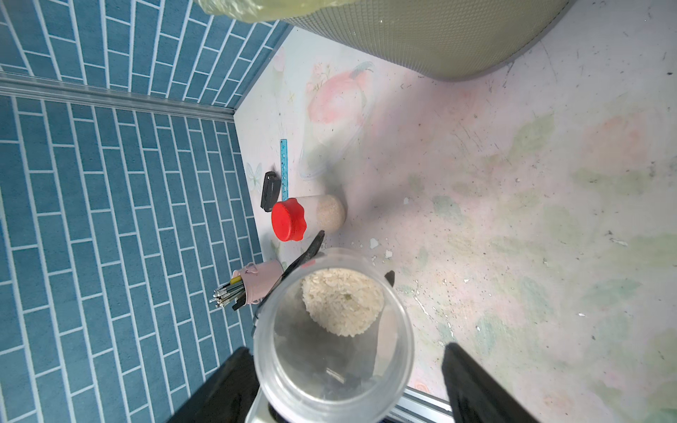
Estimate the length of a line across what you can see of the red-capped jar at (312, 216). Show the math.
Real span ~ 14.1 cm
Edge pixels: (271, 222), (345, 213)
Span in the image = sqrt((345 - 271)**2 + (222 - 213)**2) = 75 px
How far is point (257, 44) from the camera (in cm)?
58.5
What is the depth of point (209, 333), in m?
0.713
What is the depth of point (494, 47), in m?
0.228
